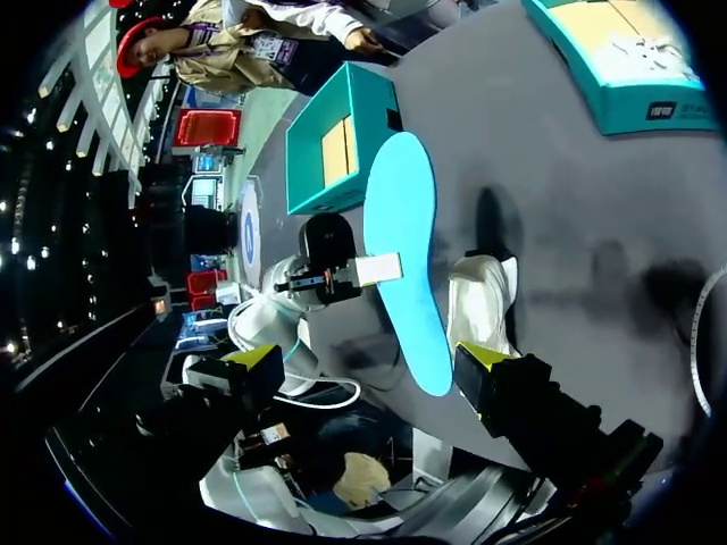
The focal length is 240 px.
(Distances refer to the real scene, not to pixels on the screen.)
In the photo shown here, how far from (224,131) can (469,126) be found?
7.931 metres

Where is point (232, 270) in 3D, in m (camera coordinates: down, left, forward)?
(0.286, 4.198, 6.578)

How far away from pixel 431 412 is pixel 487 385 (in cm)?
53.3

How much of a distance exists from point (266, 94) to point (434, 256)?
18.967 ft

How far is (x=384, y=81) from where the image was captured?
473 mm

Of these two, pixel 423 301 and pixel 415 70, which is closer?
pixel 423 301

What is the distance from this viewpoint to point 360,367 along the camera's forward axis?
0.713 metres

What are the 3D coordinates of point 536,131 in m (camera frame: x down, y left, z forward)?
(-0.206, -0.266, 0.270)

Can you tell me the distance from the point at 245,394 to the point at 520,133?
0.448 metres

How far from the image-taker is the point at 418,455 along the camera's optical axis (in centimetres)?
81.5

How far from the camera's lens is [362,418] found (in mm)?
1434

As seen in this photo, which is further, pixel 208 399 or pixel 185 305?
pixel 185 305

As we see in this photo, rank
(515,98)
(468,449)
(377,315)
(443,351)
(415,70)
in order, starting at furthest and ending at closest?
1. (377,315)
2. (415,70)
3. (468,449)
4. (515,98)
5. (443,351)

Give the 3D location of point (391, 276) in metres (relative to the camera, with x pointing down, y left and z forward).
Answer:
(0.013, -0.019, 0.206)

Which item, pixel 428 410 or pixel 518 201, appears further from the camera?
pixel 428 410

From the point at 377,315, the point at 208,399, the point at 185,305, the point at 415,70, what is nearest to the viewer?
the point at 208,399

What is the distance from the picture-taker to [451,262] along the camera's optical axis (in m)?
0.437

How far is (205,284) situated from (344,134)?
7.434m

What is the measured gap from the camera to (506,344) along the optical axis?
0.296m

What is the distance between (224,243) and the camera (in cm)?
626.9

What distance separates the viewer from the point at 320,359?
95.5 cm

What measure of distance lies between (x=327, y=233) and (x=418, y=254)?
0.464 ft

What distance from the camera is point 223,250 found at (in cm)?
629.0
